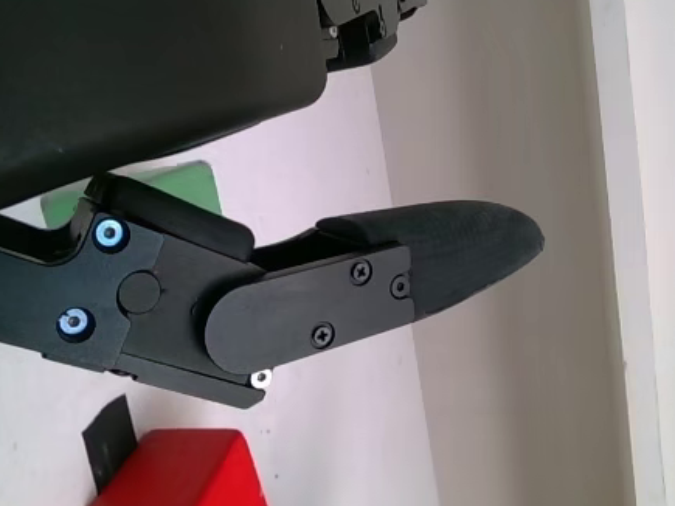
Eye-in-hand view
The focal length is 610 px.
1. I want to know how far the spot at pixel 585,326 is from the camera.
A: 191 cm
B: 116 cm
C: 71 cm
C
2. How much larger is the depth of the spot at pixel 404,395 than that of the spot at pixel 311,377?
A: 26 cm
B: 98 cm
C: 50 cm
A
3. need distance the spot at pixel 453,44 to the spot at pixel 595,287
A: 31 cm
B: 20 cm
C: 9 cm
D: 13 cm
A
